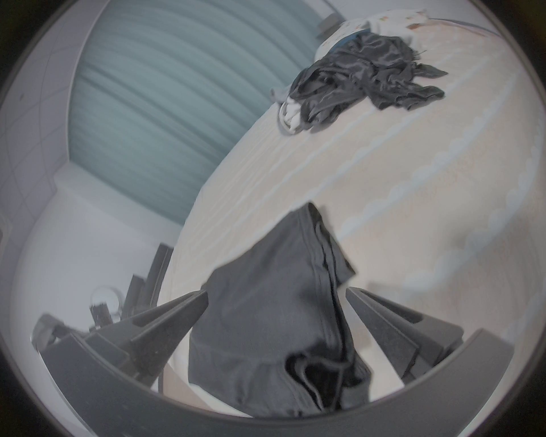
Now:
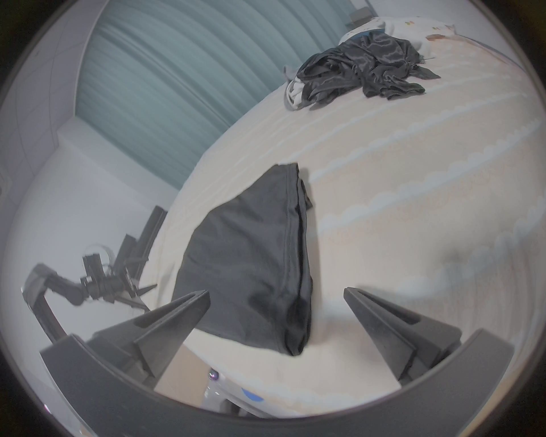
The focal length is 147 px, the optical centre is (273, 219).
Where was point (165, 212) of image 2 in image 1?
[171, 250]
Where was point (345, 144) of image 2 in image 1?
[377, 178]
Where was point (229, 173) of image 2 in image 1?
[232, 216]
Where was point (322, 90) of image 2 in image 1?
[323, 108]
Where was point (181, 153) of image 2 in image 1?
[179, 189]
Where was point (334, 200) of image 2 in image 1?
[385, 265]
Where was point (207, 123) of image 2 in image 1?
[200, 157]
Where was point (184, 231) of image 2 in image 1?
[191, 281]
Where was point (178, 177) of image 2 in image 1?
[179, 213]
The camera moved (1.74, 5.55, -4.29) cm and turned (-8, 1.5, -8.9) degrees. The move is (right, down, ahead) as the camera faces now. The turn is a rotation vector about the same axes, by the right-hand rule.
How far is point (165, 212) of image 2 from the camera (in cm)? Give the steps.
Same point in image 1: (171, 250)
Lens distortion: too large to triangulate
Depth ≈ 210.1 cm
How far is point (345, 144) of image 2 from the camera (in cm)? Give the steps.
Same point in image 1: (377, 178)
Lens distortion: too large to triangulate
Depth ≈ 17.3 cm
